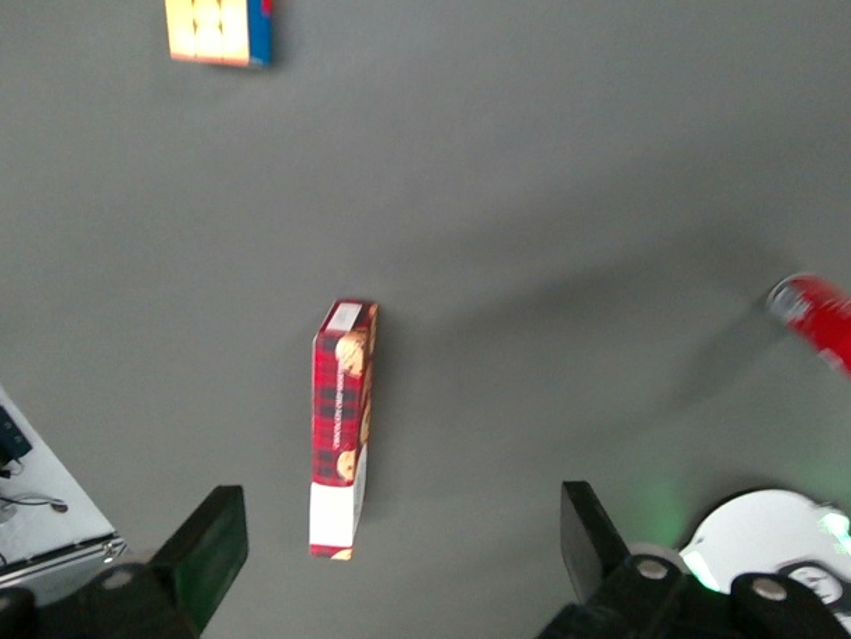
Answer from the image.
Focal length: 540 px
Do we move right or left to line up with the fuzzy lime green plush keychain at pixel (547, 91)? not in view
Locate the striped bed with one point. striped bed not found
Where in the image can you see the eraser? eraser not found
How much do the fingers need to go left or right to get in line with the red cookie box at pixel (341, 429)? 6.9 centimeters to the left
